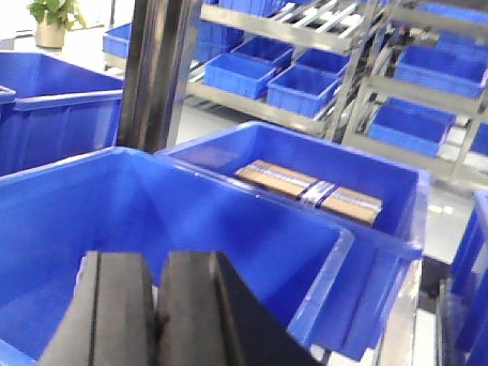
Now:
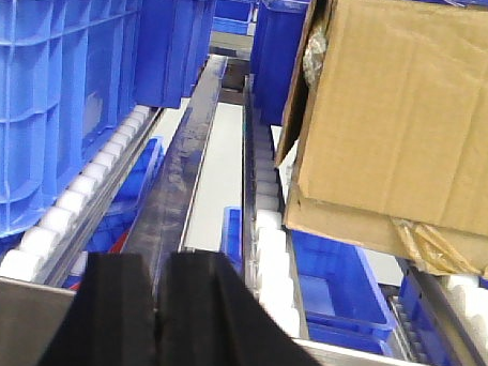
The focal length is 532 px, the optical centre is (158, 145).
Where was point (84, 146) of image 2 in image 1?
out of view
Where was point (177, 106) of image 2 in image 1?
[358, 357]
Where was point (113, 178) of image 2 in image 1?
out of view
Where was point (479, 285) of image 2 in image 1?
out of view
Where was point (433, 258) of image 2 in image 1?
out of view
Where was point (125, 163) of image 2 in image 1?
out of view
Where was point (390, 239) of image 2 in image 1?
out of view
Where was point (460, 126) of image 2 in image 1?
out of view
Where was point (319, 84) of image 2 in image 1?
out of view
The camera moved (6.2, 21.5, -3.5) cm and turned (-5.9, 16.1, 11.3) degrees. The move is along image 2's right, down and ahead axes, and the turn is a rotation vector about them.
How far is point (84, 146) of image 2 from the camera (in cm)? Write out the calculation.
In image 1: out of view, so can't triangulate
Estimated depth ≈ 52.9 cm
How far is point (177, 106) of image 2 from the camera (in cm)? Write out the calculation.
In image 1: (358, 357)
Lens distortion: small
With the camera's turn undone = (358, 357) rotated by (5.9, -16.1, -11.3) degrees = (225, 259)
Parallax in y = 259 - 106 = 153 px
Pixels from centre = 259 - 145 = 114 px
Depth = (focal length × move down - pixels from centre × move ahead) / parallax = (532 × 21.5 - 114 × (-3.5)) / 153 = (11438 - (-399)) / 153 = 11837 / 153 = 77.4 cm
